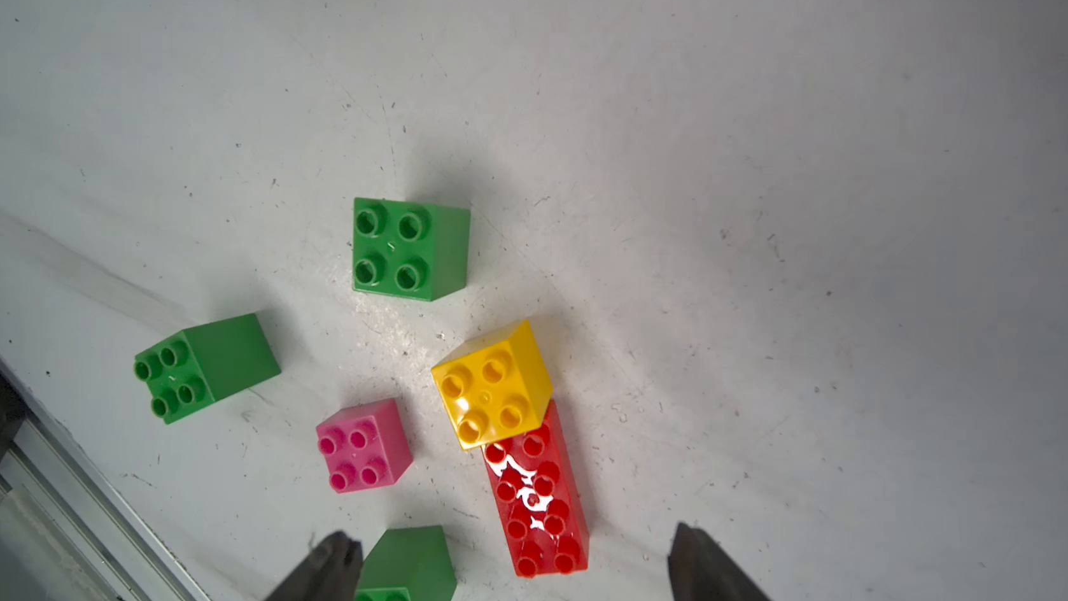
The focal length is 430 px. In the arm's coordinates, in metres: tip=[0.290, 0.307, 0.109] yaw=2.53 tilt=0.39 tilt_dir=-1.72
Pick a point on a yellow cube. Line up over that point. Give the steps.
Yellow cube: pixel (492, 380)
Where the gripper would land: (551, 425)
Gap right in the picture ≈ -0.019 m
Gap up in the picture ≈ 0.021 m
Picture right, in the arm's axes = (cos(yaw), sin(yaw)) = (cos(2.53), sin(2.53)) = (-0.819, 0.574)
Picture up, in the arm's axes = (-sin(yaw), cos(yaw)) = (-0.574, -0.819)
Move = gap right * picture right + gap up * picture up = -0.019 * (-0.819, 0.574) + 0.021 * (-0.574, -0.819) = (0.004, -0.028) m
Goal = tip + move = (0.290, 0.307) + (0.004, -0.028) = (0.294, 0.279) m
Distance to move = sqrt(0.004^2 + (-0.028)^2) = 0.028 m
Lined up before the move (within 0.02 m)? 0.028 >= 0.02, so no
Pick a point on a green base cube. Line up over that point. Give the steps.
Green base cube: pixel (212, 358)
Where the gripper would land: (551, 425)
Gap right in the picture ≈ -0.145 m
Gap up in the picture ≈ 0.020 m
Picture right, in the arm's axes = (cos(yaw), sin(yaw)) = (cos(2.53), sin(2.53)) = (-0.819, 0.574)
Picture up, in the arm's axes = (-sin(yaw), cos(yaw)) = (-0.574, -0.819)
Move = gap right * picture right + gap up * picture up = -0.145 * (-0.819, 0.574) + 0.020 * (-0.574, -0.819) = (0.107, -0.100) m
Goal = tip + move = (0.290, 0.307) + (0.107, -0.100) = (0.397, 0.207) m
Distance to move = sqrt(0.107^2 + (-0.100)^2) = 0.146 m
Lined up before the move (within 0.02 m)? 0.146 >= 0.02, so no
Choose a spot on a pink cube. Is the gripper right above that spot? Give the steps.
Pink cube: pixel (361, 435)
Where the gripper would land: (551, 425)
Gap right in the picture ≈ -0.085 m
Gap up in the picture ≈ -0.012 m
Picture right, in the arm's axes = (cos(yaw), sin(yaw)) = (cos(2.53), sin(2.53)) = (-0.819, 0.574)
Picture up, in the arm's axes = (-sin(yaw), cos(yaw)) = (-0.574, -0.819)
Move = gap right * picture right + gap up * picture up = -0.085 * (-0.819, 0.574) + (-0.012) * (-0.574, -0.819) = (0.077, -0.039) m
Goal = tip + move = (0.290, 0.307) + (0.077, -0.039) = (0.367, 0.268) m
Distance to move = sqrt(0.077^2 + (-0.039)^2) = 0.086 m
Lined up (within 0.02 m)? 0.086 >= 0.02, so no
